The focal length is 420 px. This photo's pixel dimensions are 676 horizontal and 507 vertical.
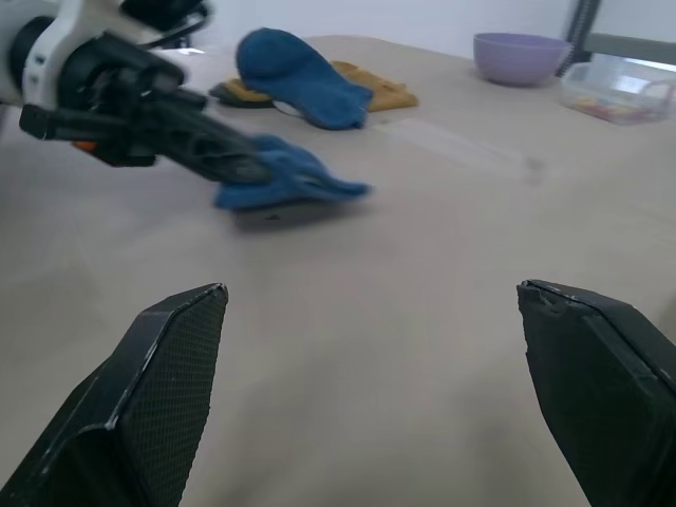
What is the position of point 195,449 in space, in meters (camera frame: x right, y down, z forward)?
(-0.026, 0.038, 0.079)

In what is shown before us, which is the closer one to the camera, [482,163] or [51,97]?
[51,97]

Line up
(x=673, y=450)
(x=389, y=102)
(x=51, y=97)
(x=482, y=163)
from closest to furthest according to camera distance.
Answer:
(x=673, y=450), (x=51, y=97), (x=482, y=163), (x=389, y=102)

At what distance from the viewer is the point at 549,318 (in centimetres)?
8.4

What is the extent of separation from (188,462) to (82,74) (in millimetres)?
202

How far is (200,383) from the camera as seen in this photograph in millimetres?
82

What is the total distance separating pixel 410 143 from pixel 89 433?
355 millimetres

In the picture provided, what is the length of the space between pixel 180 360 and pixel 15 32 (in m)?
0.24

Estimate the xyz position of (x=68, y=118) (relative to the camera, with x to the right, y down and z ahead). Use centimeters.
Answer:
(-12.0, -6.1, 18.6)

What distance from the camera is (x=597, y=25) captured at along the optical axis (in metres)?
0.74

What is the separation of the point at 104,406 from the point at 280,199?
0.18 metres

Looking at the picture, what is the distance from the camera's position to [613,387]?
64 millimetres

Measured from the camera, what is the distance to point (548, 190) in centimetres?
30.0

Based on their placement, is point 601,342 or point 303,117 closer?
point 601,342

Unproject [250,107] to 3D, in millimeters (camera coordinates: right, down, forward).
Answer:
(-88, -156, 441)

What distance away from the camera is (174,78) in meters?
0.22

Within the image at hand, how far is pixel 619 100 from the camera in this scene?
460 mm

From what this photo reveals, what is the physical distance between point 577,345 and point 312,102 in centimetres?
37.8

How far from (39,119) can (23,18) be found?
3.05 inches

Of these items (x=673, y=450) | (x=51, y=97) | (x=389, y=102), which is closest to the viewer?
(x=673, y=450)

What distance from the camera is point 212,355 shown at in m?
0.09

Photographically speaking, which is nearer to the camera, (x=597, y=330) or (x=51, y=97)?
(x=597, y=330)

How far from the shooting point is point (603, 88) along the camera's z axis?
0.48 metres
